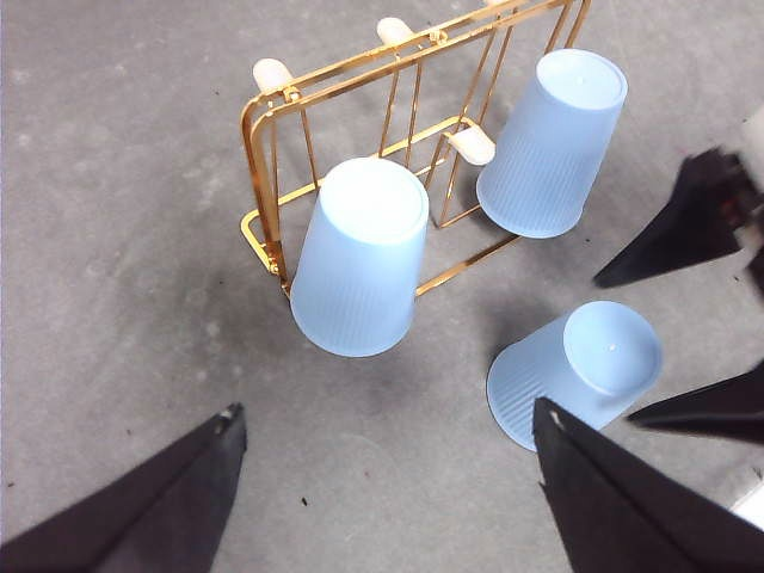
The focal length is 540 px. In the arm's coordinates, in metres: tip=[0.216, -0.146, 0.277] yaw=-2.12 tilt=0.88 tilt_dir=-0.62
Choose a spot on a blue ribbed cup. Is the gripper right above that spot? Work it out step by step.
Blue ribbed cup: pixel (534, 188)
Where the gripper would land: (361, 536)
Offset right in the image ~ 0.110 m
Offset up in the image ~ 0.209 m
Image right, in the arm's axes = (cos(yaw), sin(yaw)) = (cos(-2.12), sin(-2.12)) = (-0.522, -0.853)
Image up, in the arm's axes = (-sin(yaw), cos(yaw)) = (0.853, -0.522)
Move = offset right * image right + offset up * image up = 0.110 * (-0.522, -0.853) + 0.209 * (0.853, -0.522) = (0.121, -0.203) m
Goal = tip + move = (0.216, -0.146) + (0.121, -0.203) = (0.337, -0.349) m
Distance to move = sqrt(0.121**2 + (-0.203)**2) = 0.236 m
Lined up (within 0.02 m)? 0.236 >= 0.02, so no
